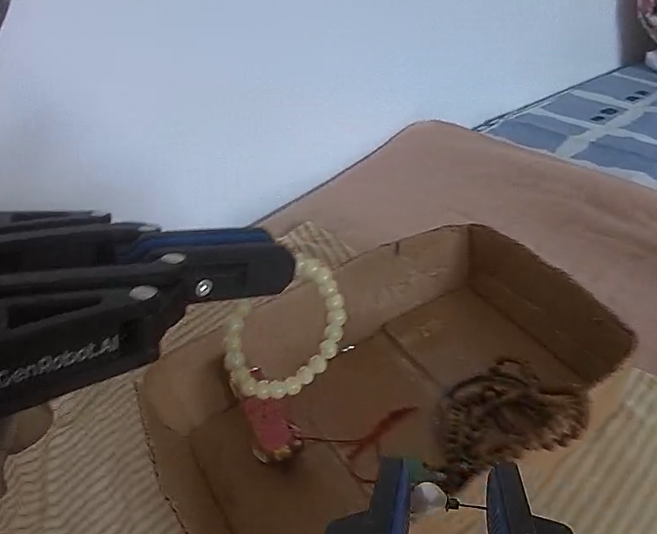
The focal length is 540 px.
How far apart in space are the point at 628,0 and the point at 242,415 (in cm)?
113.4

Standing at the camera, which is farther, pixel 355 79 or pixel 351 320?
pixel 355 79

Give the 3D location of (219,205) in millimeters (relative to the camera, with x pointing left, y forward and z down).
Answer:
(114, 545, -64)

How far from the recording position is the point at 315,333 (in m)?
0.361

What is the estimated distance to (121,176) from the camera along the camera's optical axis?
465mm

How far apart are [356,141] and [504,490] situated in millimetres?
574

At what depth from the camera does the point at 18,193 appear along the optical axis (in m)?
0.404

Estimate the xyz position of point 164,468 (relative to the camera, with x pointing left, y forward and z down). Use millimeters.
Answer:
(89, 257, 100)

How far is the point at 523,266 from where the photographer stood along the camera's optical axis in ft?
1.121

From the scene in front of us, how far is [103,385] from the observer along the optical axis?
0.406 metres

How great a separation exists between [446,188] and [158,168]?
11.57 inches

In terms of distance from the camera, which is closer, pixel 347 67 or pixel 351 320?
pixel 351 320

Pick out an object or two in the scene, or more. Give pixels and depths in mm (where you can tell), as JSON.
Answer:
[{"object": "bracelet", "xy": [288, 339]}, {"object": "thin pin", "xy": [430, 497], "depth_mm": 114}, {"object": "red charm", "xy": [271, 435], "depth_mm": 272}]

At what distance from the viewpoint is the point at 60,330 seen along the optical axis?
0.106 m

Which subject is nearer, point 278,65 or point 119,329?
point 119,329

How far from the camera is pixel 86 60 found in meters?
0.403

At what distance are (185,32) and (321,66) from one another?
0.166 metres

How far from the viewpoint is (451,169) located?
0.583 metres
